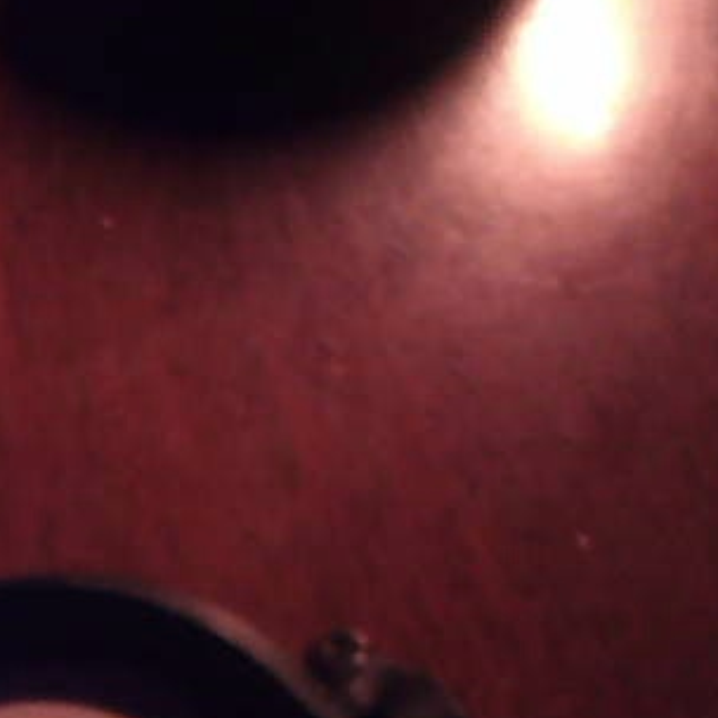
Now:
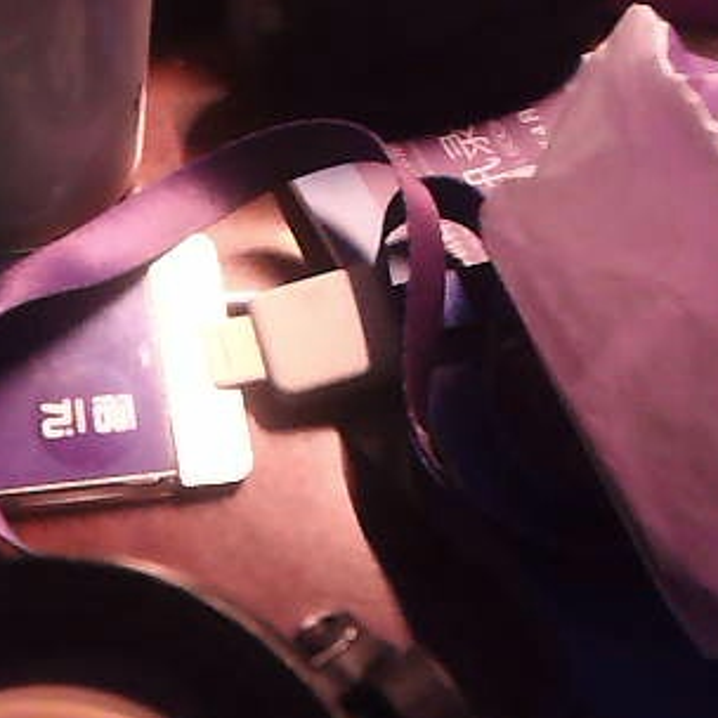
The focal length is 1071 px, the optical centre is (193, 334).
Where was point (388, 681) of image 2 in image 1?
on the gripper
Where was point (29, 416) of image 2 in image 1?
out of view
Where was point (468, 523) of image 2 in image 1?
out of view
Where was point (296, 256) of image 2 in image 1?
out of view
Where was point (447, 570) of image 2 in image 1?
out of view
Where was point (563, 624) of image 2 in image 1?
out of view
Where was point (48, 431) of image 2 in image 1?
out of view
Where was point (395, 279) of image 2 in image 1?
out of view
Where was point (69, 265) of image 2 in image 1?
out of view
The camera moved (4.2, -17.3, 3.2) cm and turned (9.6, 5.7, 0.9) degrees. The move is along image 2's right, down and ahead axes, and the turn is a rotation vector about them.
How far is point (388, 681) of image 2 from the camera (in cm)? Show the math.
Match in image 1: it moves with the camera, so can't triangulate
Estimated depth ≈ 9.4 cm
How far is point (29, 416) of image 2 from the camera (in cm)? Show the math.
Match in image 1: out of view, so can't triangulate
Estimated depth ≈ 22.2 cm
